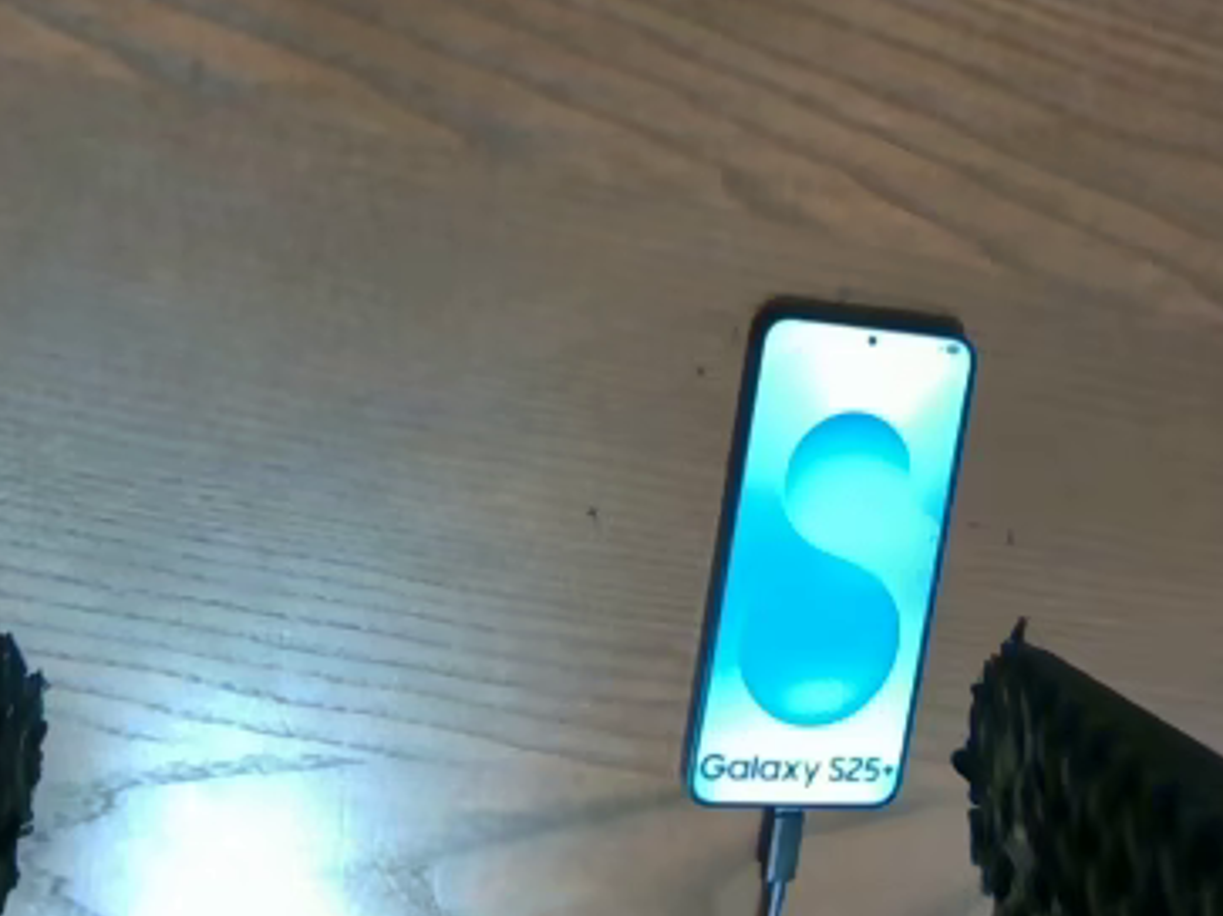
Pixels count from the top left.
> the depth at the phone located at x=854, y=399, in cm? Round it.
34 cm
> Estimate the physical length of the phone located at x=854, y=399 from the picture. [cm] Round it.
16 cm
